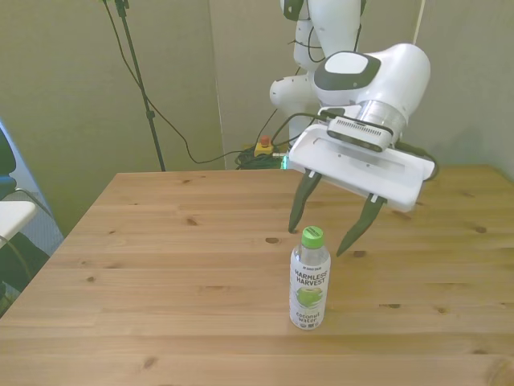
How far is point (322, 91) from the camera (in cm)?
52.3
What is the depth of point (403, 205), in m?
0.426
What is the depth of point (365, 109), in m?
0.461
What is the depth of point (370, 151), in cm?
46.0
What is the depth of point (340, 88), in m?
0.500
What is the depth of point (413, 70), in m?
0.466
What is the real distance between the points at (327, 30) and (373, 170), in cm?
35.9
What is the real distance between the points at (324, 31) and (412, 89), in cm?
27.2
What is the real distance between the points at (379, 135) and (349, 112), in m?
0.058
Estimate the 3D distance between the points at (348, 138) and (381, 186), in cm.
9.1
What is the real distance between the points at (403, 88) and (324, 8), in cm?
27.4
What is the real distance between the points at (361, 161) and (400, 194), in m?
0.072
